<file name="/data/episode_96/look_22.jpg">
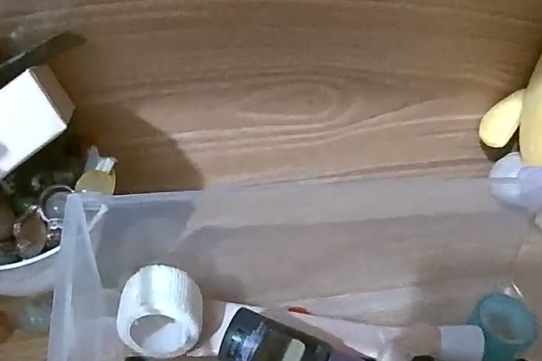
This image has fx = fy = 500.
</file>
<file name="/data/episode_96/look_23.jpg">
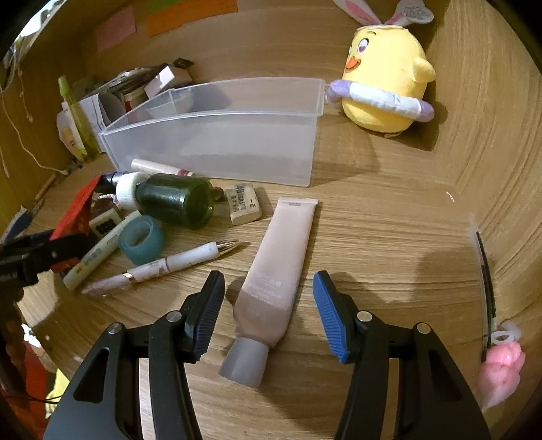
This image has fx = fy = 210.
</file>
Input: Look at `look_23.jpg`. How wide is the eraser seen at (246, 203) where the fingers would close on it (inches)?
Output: 1
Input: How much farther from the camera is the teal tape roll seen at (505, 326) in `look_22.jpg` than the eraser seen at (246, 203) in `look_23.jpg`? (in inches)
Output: 3
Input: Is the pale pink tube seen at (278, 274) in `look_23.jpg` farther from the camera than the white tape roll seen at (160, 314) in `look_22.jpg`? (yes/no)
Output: no
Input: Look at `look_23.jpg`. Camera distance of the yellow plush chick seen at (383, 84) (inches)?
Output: 7
